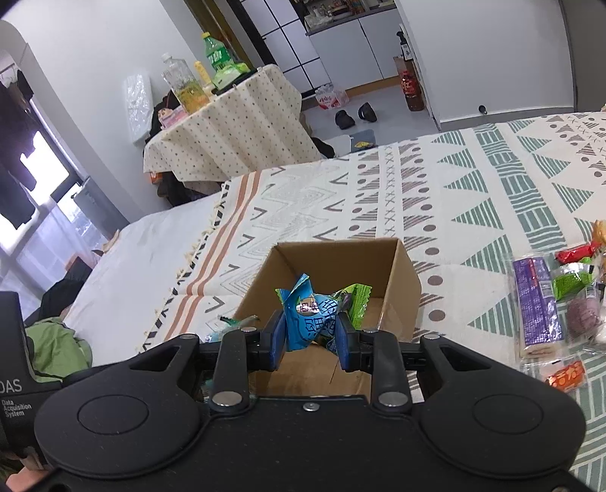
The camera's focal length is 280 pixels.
Of the blue wrapper @ (x=309, y=320) and the purple packet @ (x=538, y=307), the one sitting further away is the purple packet.
Checking pixel (x=274, y=14) against pixel (x=367, y=104), the one with less depth is pixel (x=367, y=104).
From where the picture was taken, pixel (x=241, y=381) is about 6.3 cm away.
Along the camera's viewing axis, pixel (x=414, y=41) is 106.8 cm out.
The distance between the lens and pixel (x=342, y=332) is 10.8 cm.
The nearer to the camera, of pixel (x=452, y=240) and pixel (x=327, y=94), is pixel (x=452, y=240).
